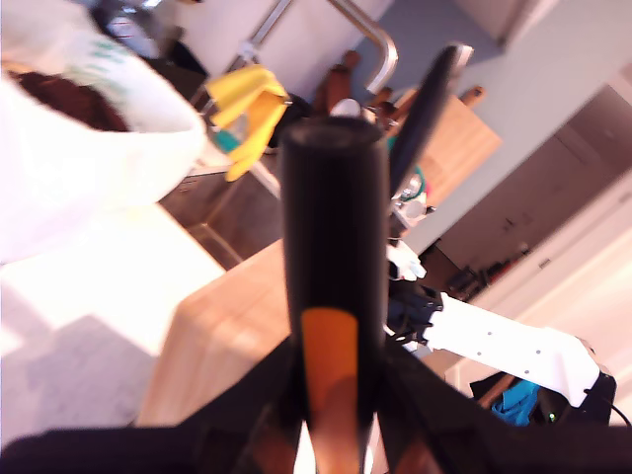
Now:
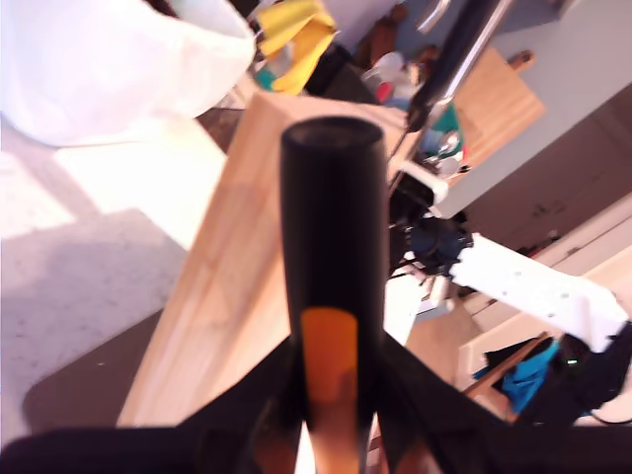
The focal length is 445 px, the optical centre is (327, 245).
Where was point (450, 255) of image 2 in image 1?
[421, 319]
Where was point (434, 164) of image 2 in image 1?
[401, 207]
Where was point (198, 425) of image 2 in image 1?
on the gripper
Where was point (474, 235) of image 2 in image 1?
[443, 296]
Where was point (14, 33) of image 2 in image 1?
out of view
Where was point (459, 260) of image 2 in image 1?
[431, 324]
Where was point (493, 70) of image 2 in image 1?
[447, 107]
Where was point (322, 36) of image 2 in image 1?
[275, 105]
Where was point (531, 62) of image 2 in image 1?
[483, 97]
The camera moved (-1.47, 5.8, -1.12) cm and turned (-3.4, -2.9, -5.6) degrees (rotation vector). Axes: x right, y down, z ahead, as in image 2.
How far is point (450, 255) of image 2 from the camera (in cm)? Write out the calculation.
Same point in image 1: (421, 319)
Lens distortion: small
Without the rotation = (421, 319) rotated by (3.4, 2.9, 5.6) degrees = (437, 303)
Disparity in y = 303 - 255 = 48 px
Pixels from centre = 303 - 245 = 58 px
Depth = (focal length · move down - pixels from centre · move ahead) / disparity = (445 · 5.8 - 58 · (-1.12)) / 48 = (2581 - (-64.96)) / 48 = 2645.96 / 48 = 55.1 cm
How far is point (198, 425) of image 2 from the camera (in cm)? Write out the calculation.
Same point in image 1: it moves with the camera, so can't triangulate
Depth ≈ 7.9 cm
